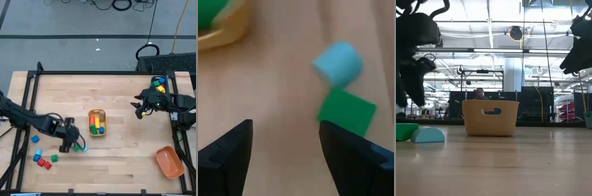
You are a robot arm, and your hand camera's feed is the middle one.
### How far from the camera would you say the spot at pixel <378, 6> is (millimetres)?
174 millimetres.

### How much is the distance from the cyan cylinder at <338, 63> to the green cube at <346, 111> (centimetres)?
4.0 centimetres.

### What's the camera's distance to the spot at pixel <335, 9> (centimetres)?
17.2 centimetres.

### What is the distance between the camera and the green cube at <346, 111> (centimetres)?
14.3 centimetres.

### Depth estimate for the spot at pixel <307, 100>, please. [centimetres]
16.1 centimetres.

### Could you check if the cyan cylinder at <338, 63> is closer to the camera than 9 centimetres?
No.

